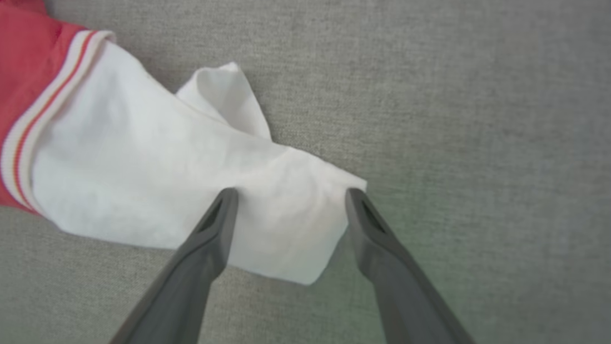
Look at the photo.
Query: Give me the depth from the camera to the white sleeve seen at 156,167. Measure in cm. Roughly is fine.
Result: 10 cm
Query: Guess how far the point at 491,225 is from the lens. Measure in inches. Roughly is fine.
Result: 4 in
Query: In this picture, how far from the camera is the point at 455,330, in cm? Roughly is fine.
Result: 6 cm
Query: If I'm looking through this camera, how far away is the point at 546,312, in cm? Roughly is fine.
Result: 11 cm
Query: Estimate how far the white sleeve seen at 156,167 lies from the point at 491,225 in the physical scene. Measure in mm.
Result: 134 mm
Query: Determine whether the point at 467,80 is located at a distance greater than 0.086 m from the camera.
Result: Yes
